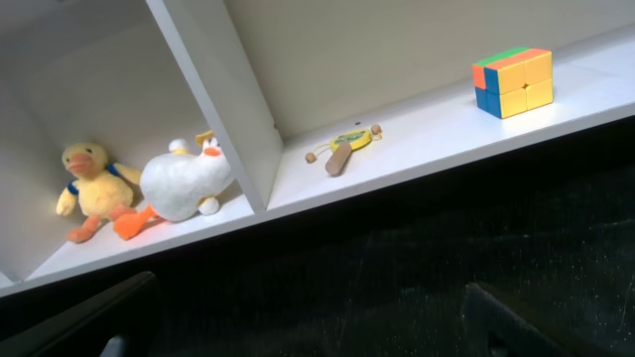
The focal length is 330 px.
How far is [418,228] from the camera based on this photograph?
35.5cm

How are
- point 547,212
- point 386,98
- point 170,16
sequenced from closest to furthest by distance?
point 170,16, point 547,212, point 386,98

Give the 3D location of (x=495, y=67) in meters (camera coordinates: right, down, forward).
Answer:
(0.170, -0.108, 0.306)

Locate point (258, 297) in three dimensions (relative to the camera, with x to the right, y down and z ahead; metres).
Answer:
(-0.062, 0.125, 0.351)

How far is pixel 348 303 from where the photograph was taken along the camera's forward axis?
303 millimetres

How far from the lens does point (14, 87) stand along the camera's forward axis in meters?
0.419

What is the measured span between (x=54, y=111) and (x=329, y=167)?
390mm

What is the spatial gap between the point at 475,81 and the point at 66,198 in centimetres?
52.6

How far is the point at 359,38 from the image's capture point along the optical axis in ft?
1.415

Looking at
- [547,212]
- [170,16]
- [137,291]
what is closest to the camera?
[137,291]

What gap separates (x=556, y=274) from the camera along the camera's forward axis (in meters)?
0.261

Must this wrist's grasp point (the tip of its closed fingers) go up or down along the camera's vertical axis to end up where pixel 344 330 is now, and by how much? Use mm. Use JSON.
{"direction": "down", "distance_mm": 99}

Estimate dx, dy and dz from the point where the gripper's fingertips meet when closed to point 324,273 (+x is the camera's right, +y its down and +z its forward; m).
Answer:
(0.009, 0.067, 0.247)

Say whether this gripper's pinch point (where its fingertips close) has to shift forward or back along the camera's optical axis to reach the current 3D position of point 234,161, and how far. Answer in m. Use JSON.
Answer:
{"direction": "forward", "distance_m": 0.202}

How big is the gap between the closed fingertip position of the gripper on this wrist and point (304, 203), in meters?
0.220

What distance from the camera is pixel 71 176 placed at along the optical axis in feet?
1.512

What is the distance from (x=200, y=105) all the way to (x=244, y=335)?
22.0 cm

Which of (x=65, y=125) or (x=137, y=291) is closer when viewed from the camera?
(x=137, y=291)

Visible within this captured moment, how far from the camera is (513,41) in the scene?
438mm

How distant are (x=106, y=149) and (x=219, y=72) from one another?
259 mm

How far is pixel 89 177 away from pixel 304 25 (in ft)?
1.138

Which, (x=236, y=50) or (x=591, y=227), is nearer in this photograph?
(x=591, y=227)

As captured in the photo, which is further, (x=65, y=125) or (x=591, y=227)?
(x=65, y=125)

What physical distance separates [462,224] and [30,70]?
555 mm

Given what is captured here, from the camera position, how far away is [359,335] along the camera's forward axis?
272mm

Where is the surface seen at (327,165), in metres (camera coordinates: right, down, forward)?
(0.013, -0.017, 0.337)

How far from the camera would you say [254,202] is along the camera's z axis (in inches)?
12.68
